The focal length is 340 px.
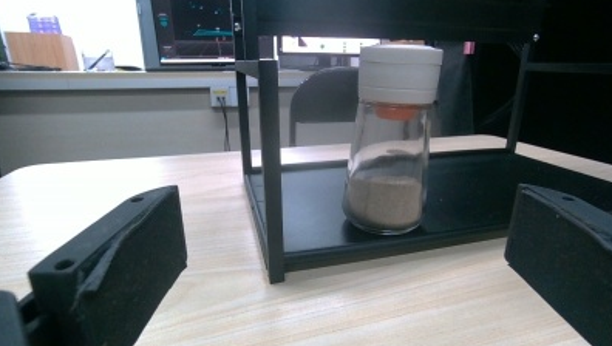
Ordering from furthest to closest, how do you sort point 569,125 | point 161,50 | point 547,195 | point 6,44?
point 6,44 > point 161,50 > point 569,125 > point 547,195

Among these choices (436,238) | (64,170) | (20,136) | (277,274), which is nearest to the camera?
(277,274)

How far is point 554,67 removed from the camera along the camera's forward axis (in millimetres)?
473

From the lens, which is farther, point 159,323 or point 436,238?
point 436,238

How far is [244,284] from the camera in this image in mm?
268

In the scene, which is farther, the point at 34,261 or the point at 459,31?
the point at 459,31

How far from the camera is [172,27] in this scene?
5.674 ft

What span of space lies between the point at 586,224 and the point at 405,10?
0.371m

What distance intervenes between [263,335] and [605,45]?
1.470 m

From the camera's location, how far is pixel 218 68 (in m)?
1.773

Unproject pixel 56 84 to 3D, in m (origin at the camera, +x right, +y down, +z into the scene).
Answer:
(-1.006, -0.358, 1.368)

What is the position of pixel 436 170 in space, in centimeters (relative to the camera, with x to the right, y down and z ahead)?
(19.7, -0.3, 50.1)

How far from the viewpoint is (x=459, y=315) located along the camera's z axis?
0.757 ft

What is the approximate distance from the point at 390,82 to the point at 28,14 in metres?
4.079

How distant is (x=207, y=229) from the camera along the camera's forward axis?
0.360m

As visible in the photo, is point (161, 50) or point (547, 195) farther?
point (161, 50)

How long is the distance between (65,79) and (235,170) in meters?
1.230

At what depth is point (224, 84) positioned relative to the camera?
1.564 meters

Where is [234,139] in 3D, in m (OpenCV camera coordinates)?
(-0.350, -0.162, 1.651)

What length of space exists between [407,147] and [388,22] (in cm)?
17.1

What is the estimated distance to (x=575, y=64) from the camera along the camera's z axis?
1.442 feet

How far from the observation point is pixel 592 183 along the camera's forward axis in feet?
1.444

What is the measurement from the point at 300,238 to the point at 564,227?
0.825 ft
